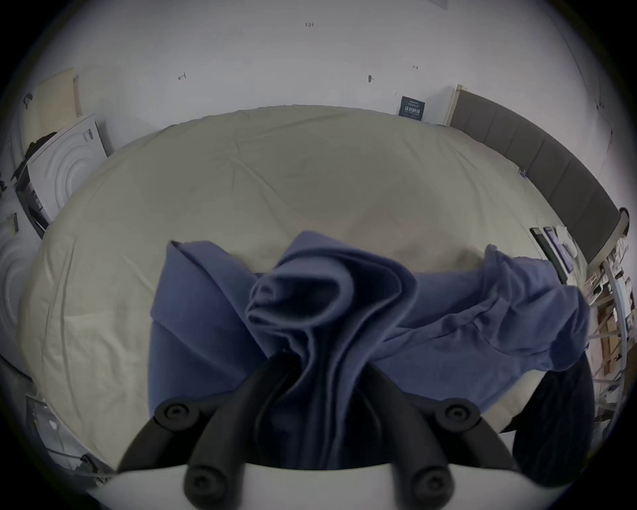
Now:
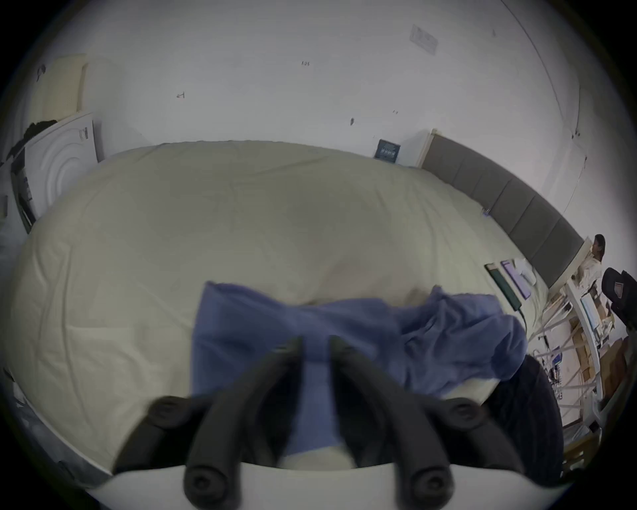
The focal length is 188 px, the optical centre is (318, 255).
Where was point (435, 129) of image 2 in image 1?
[460, 85]
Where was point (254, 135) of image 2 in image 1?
[264, 102]
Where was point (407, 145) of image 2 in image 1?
[432, 102]
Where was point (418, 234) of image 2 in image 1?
[457, 187]
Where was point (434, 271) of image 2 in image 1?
[480, 229]
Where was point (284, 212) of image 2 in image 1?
[293, 162]
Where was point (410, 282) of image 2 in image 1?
[456, 240]
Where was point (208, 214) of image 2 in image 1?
[206, 176]
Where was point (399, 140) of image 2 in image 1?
[423, 97]
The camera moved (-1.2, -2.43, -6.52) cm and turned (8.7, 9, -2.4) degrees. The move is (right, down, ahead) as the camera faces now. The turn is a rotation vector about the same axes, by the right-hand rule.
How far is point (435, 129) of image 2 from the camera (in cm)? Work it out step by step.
In image 1: (460, 85)
Lens distortion: too large to triangulate
Depth ~ 97.2 cm
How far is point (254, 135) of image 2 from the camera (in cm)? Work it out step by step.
In image 1: (264, 102)
Lens distortion: too large to triangulate
Depth ~ 83.7 cm
